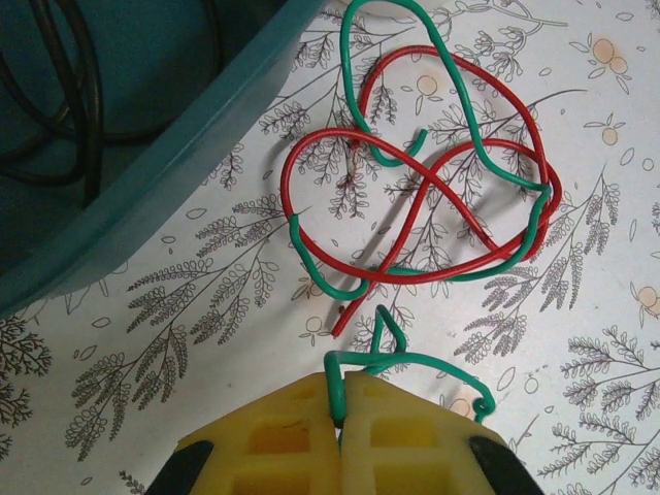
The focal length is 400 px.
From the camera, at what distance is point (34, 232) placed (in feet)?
0.415

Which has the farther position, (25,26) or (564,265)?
(564,265)

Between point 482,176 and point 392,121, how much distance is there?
44 mm

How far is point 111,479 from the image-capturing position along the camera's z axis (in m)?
0.126

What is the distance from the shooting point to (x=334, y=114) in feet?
0.517

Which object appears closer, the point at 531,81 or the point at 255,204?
the point at 255,204

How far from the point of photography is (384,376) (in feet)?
0.482

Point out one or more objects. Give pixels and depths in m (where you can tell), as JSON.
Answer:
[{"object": "loose red cable", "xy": [474, 68]}, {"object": "flowered tabletop", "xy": [598, 340], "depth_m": 0.165}, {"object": "teal tray", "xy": [124, 156], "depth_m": 0.135}, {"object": "green cable", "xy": [413, 357]}]

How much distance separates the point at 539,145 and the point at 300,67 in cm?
10.2

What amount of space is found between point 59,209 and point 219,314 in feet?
0.201

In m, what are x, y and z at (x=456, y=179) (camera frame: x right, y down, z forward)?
(0.050, -0.028, 0.163)

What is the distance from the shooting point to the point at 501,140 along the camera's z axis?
0.549 ft

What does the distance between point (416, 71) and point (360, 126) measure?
3.8 centimetres

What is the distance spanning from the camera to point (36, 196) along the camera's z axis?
0.420 feet

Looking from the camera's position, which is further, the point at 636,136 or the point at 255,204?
the point at 636,136

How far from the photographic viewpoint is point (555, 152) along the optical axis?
0.571 ft

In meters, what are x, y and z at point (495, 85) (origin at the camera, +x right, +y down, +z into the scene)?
(0.068, -0.068, 0.167)

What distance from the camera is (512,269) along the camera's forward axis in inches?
6.40
